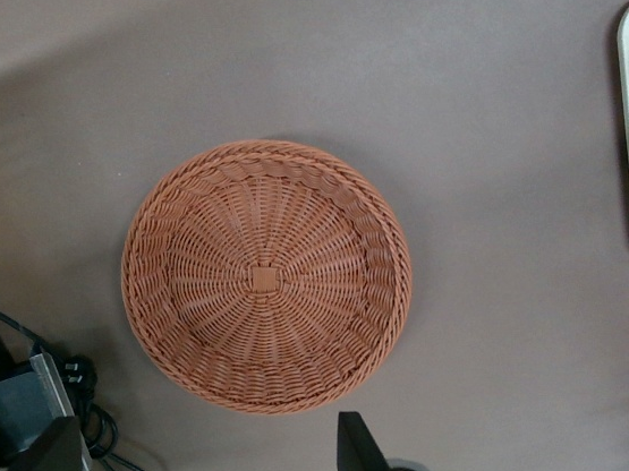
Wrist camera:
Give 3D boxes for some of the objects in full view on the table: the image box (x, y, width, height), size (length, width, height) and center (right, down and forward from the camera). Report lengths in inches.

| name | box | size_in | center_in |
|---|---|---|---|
| round wicker basket | [122, 140, 289, 274] | [11.1, 11.0, 2.3] | [-2.0, 1.9, 18.1] |

